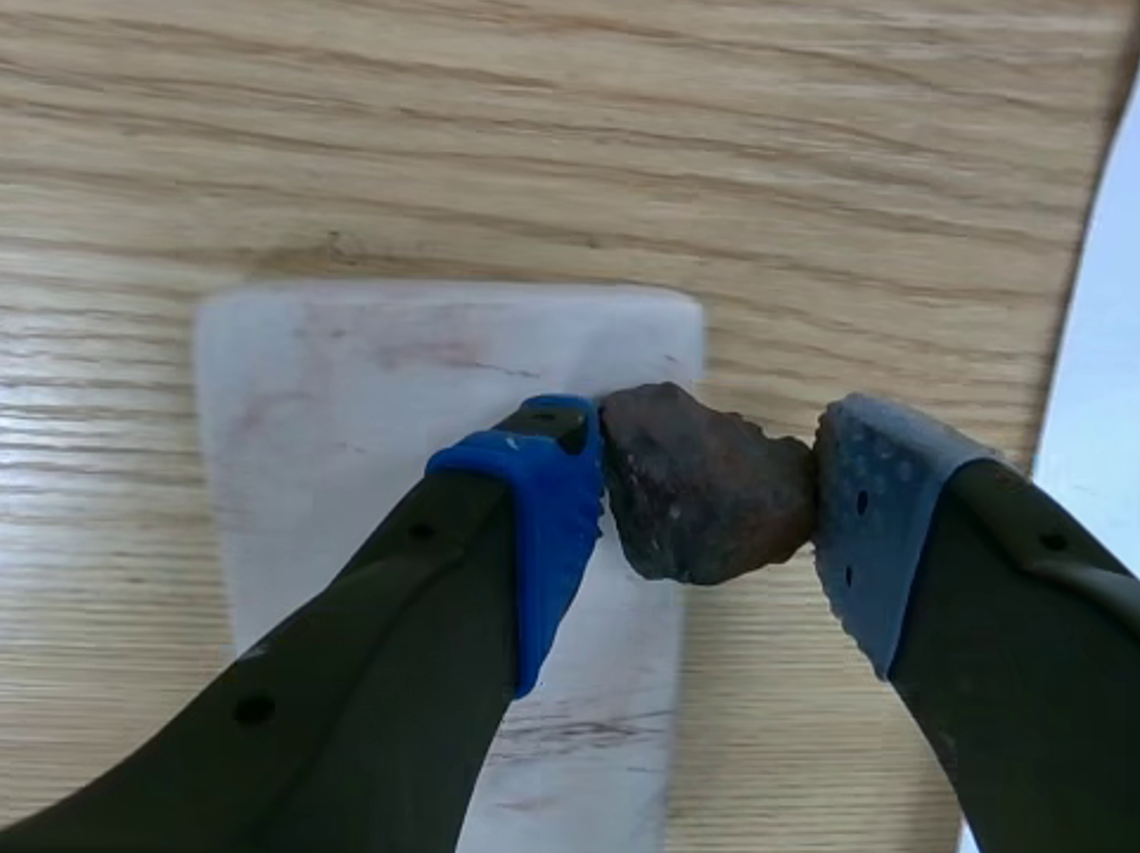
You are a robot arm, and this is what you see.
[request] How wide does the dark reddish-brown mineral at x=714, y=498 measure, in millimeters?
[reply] 29 mm.
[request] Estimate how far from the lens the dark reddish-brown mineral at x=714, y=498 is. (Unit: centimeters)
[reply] 12.8 cm.
